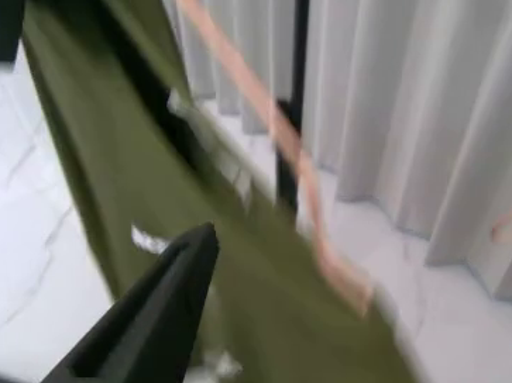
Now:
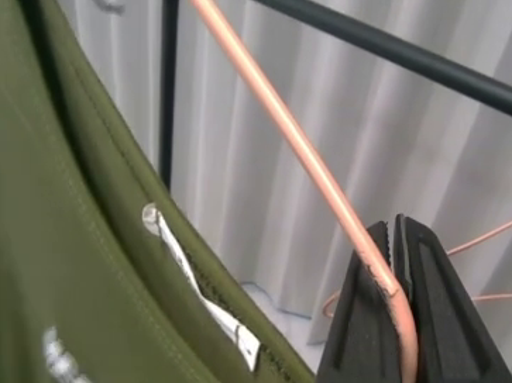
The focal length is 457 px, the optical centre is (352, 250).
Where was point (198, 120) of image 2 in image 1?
[317, 26]
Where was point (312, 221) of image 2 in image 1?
[438, 134]
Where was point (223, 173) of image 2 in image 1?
[343, 84]
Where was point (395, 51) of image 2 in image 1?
out of view
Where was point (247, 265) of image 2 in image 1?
[367, 181]
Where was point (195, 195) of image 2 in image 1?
[314, 108]
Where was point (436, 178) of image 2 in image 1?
out of view
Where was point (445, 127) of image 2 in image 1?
out of view
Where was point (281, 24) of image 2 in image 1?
out of view
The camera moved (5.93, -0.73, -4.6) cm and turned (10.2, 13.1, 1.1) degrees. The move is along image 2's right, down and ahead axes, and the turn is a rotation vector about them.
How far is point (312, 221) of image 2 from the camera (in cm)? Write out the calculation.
In image 1: (438, 134)
Lens distortion: small
Corrected for the turn = (438, 134) rotated by (-10.2, -13.1, -1.1) degrees = (330, 219)
Shift in x = 330 − 312 = 18 px
Pixels from centre = 330 − 352 = -22 px
Depth = (focal length × move right − pixels from centre × move ahead) ÷ shift = (457 × 5.93 − (-22) × (-4.6)) ÷ 18 = (2710.01 − 101.2) ÷ 18 = 2608.81 ÷ 18 = 144.9 cm
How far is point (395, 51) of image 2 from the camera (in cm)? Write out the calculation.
In image 1: out of view, so can't triangulate
Estimated depth ≈ 46.4 cm
